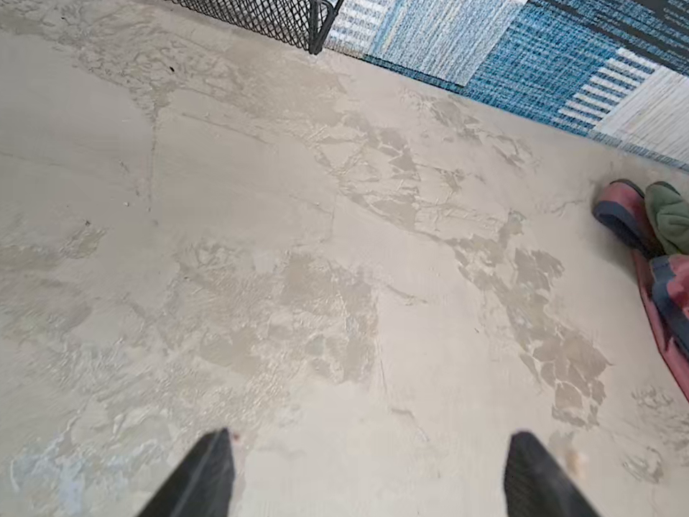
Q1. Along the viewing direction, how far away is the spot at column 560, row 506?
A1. Its depth is about 7.6 centimetres.

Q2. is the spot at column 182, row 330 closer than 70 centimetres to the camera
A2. Yes

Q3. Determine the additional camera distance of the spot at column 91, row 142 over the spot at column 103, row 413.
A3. It's 5.6 centimetres deeper.

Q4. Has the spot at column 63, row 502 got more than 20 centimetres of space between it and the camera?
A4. Yes

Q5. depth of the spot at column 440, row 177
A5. Approximately 44.9 centimetres.

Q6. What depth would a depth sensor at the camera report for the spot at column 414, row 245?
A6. 40.2 centimetres.

